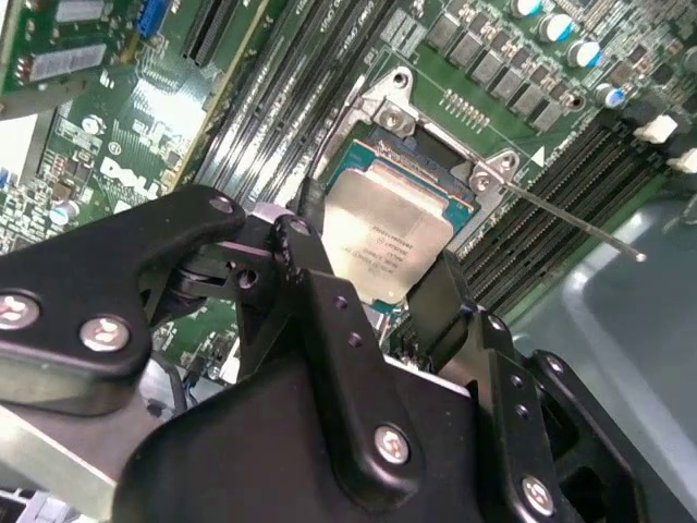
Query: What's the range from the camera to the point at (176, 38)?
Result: 0.160 m
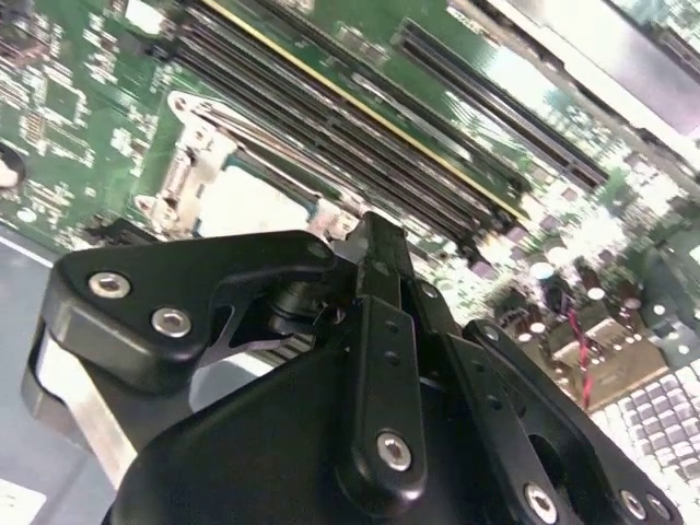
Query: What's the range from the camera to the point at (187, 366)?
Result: 0.069 m
